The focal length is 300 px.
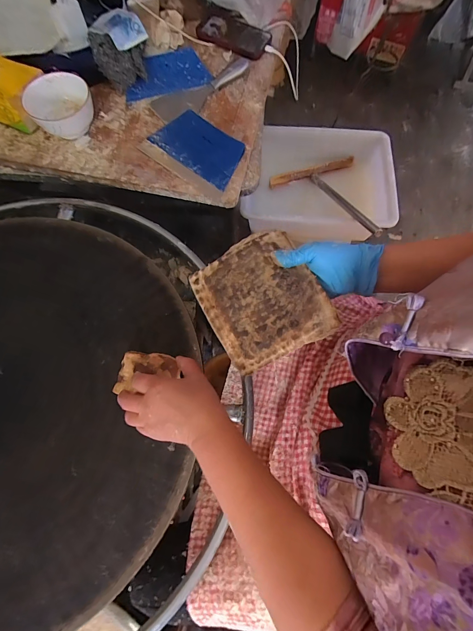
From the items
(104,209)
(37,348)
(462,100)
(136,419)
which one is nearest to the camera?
(136,419)

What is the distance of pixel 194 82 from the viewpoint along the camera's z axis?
636mm

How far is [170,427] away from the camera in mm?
325

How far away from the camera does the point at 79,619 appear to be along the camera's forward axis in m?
0.34

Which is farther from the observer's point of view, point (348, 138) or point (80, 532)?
point (348, 138)

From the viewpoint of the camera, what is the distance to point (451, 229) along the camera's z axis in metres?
1.19

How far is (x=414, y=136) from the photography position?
130.1 centimetres

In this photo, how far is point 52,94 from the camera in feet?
1.87

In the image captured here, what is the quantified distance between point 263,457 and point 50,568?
12.21 inches

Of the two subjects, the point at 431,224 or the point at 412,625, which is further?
the point at 431,224

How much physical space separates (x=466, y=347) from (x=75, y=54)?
78.8 cm

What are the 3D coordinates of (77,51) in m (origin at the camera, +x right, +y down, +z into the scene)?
(-0.302, -0.503, 0.570)

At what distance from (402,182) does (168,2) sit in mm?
1001

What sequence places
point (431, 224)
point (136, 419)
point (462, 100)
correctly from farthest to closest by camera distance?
1. point (462, 100)
2. point (431, 224)
3. point (136, 419)

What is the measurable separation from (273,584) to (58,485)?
0.29 m

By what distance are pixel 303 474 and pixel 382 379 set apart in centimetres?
18.0

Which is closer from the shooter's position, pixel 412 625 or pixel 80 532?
pixel 412 625

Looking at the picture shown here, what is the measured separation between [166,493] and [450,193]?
1468 mm

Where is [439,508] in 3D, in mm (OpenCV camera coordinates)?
(113, 108, 167)

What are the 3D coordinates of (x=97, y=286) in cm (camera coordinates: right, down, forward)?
(-21.6, -4.5, 46.5)

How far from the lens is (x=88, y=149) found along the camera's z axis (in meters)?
0.57

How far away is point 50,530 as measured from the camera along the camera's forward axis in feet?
1.19

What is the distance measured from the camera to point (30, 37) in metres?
0.59
